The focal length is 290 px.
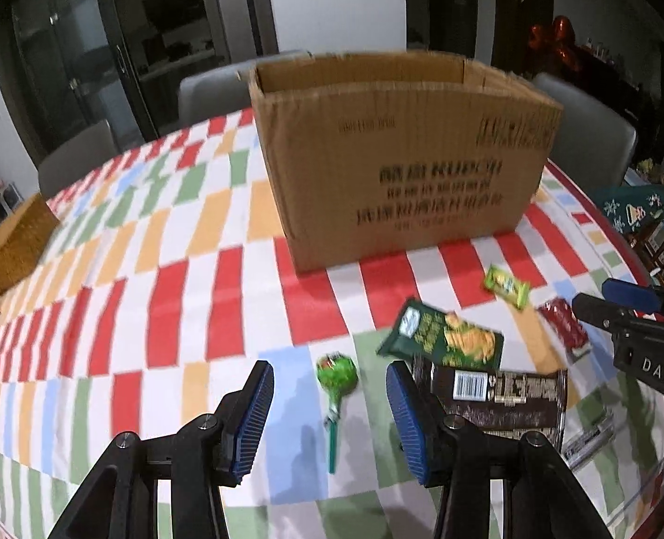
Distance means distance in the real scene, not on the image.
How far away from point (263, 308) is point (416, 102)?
186 millimetres

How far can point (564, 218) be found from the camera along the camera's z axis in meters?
0.277

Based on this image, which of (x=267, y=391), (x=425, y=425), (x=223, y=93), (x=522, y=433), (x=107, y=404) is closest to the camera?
(x=425, y=425)

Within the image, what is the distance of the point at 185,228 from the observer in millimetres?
305

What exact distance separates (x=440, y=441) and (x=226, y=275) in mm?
229

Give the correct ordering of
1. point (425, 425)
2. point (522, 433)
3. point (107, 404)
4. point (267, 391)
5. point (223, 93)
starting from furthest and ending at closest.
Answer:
point (223, 93) > point (107, 404) > point (522, 433) > point (267, 391) > point (425, 425)

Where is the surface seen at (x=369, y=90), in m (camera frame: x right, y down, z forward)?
(0.020, -0.096, 0.131)

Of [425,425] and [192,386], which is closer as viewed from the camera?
[425,425]

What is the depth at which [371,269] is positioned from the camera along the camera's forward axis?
24.4cm

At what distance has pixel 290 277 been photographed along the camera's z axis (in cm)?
24.5

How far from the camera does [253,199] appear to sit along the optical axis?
32.2 cm

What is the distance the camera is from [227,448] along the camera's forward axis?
65 millimetres

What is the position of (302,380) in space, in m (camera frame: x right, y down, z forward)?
(-0.020, 0.076, 0.188)

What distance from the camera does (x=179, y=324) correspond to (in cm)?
22.3

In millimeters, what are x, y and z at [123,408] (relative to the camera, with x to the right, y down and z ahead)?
(-177, 112, 173)

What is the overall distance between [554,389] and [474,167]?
17.1 centimetres

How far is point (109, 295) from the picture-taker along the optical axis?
252 mm

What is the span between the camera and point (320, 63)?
225 mm

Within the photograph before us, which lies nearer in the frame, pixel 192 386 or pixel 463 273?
pixel 192 386

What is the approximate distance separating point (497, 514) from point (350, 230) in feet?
0.761

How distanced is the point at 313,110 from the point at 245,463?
15.7 centimetres

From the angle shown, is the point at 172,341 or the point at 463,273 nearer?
the point at 172,341

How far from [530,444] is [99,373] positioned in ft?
1.035
